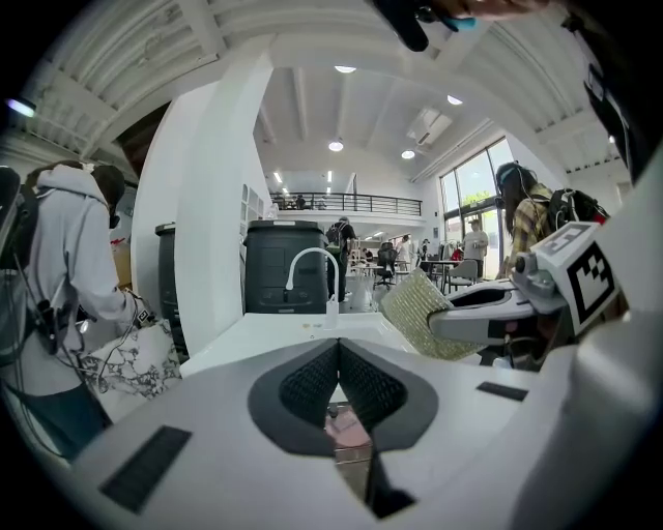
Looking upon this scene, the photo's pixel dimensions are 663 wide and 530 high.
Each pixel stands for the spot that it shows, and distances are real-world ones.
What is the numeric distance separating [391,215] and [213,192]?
260.99 inches

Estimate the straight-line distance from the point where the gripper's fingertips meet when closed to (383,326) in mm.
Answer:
664

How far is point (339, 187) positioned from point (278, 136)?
10.269 ft

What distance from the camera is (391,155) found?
5545 mm

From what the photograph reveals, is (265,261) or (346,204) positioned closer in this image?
(265,261)

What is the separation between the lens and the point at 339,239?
7.863 feet

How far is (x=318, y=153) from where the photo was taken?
5239mm

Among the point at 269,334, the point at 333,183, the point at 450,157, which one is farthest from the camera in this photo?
the point at 333,183

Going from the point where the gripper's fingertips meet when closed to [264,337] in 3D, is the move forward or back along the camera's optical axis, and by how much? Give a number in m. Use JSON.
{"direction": "forward", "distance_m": 0.453}

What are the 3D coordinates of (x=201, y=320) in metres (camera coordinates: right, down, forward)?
(-0.522, 0.230, 0.480)

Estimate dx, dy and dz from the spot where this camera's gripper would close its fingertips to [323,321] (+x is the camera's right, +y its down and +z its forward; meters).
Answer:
(-0.062, 0.240, 0.623)

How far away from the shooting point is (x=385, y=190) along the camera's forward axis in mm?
6040

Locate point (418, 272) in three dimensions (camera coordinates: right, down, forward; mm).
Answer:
(84, 11, 147)

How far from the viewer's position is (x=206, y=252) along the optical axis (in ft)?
1.69

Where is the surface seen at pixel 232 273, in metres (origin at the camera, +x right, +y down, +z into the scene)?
(-0.507, 0.060, 0.691)

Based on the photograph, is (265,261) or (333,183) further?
(333,183)

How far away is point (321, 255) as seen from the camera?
1.07 metres

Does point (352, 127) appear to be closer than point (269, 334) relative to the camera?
No

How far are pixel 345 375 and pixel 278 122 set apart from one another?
21.772 ft

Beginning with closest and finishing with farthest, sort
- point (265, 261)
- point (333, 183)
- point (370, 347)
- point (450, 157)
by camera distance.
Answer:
point (370, 347), point (265, 261), point (450, 157), point (333, 183)

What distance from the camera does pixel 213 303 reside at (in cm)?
53.2

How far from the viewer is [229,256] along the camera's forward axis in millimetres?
667

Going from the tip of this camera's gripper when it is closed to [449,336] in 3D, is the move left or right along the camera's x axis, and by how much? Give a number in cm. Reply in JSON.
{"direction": "right", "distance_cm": 9.7}

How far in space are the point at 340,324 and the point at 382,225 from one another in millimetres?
6189

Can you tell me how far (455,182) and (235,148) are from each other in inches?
270.98

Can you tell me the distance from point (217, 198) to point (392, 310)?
0.75 metres

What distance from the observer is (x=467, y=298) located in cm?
14.4
